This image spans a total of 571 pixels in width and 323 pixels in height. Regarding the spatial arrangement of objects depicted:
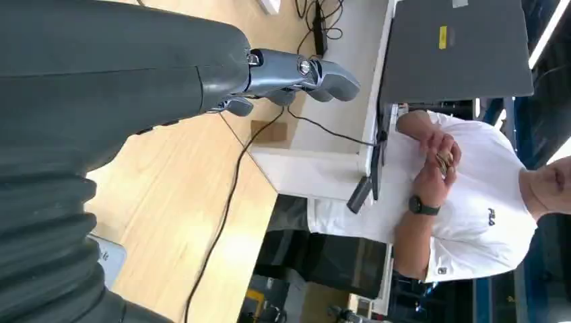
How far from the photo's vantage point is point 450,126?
0.94 metres

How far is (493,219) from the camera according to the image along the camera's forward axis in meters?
0.79

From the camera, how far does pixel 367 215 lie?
0.88 metres

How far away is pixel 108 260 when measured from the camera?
32.2cm

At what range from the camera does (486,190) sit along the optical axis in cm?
82.4

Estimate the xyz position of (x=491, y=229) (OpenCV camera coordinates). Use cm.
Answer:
(56.3, 18.0, 78.5)

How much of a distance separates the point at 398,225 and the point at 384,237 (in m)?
0.06

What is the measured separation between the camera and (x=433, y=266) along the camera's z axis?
2.688ft

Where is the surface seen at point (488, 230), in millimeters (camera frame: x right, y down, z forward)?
(554, 183, 786)

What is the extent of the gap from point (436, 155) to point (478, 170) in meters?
0.18

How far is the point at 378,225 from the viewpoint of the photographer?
0.88 metres

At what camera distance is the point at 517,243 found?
785 millimetres

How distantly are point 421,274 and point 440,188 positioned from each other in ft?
0.89

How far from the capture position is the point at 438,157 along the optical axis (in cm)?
78.8

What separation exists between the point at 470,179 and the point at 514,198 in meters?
0.12

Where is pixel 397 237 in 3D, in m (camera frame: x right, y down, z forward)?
(0.330, 0.216, 0.848)

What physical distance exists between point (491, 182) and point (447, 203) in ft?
0.50

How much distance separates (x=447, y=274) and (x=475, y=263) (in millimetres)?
80
